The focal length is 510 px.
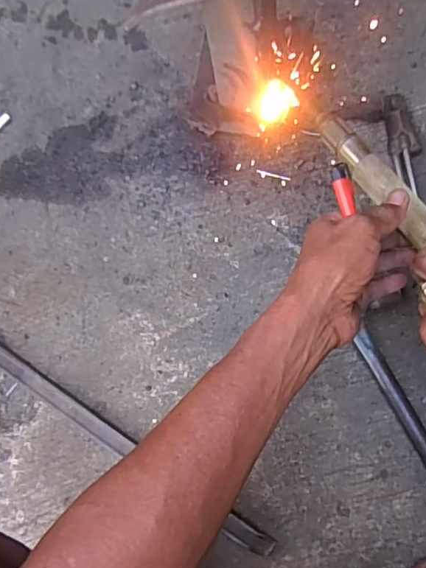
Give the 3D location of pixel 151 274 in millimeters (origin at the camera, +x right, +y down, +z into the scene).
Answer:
(-69, -6, 620)

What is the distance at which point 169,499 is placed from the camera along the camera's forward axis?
27.0 cm

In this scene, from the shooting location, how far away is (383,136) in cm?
61.6

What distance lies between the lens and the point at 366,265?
0.337 metres

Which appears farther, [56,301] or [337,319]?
[56,301]

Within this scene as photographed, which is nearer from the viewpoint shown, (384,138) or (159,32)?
(384,138)

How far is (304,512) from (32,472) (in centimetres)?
31.3

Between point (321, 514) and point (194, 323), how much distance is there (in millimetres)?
257

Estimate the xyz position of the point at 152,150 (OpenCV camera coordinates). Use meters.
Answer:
(-0.069, -0.156, 0.657)

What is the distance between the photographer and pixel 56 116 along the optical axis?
69.3 cm

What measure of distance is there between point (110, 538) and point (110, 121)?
1.765 ft

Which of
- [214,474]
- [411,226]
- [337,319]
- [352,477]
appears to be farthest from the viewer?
[352,477]

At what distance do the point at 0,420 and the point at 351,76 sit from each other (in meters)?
0.589

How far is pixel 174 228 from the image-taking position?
24.76 inches

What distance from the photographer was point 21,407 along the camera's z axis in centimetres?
61.0

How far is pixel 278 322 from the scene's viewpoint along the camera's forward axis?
1.059 ft

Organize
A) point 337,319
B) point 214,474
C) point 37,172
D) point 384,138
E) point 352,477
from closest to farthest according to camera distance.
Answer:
1. point 214,474
2. point 337,319
3. point 352,477
4. point 384,138
5. point 37,172

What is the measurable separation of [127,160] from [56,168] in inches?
3.55

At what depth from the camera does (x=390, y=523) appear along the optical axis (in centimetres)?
50.1

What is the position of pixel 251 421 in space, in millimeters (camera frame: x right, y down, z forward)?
(25, 86, 304)

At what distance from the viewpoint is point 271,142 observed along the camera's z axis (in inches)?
25.29

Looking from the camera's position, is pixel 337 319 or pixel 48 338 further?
pixel 48 338

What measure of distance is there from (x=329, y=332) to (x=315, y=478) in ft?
0.871
